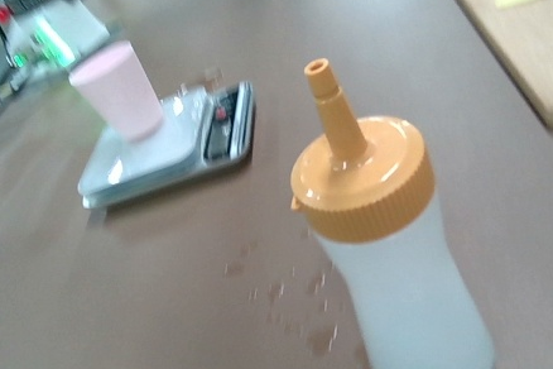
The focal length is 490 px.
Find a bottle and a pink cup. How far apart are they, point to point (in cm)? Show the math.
Bottle: pixel (361, 181), depth ~ 17.0 cm
Pink cup: pixel (111, 80), depth ~ 49.6 cm
Offset across the image ~ 25.1 cm
Depth offset = 49.6 - 17.0 = 32.6 cm
Distance = sqrt(offset across the image**2 + depth offset**2) = sqrt(25.1**2 + 32.6**2) = 41.1 cm
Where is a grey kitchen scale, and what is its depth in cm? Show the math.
Location: (205, 137)
Edge pixels: (85, 169), (253, 116)
Size in the image = sqrt((253 - 85)**2 + (169 - 116)**2) = 176 px
True size ~ 20.1 cm
Depth = focal length * true size / size in the image = 490 * 20.1 / 176 = 56.0 cm
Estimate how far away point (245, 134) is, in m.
0.506
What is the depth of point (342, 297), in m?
0.345
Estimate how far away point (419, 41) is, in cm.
54.5
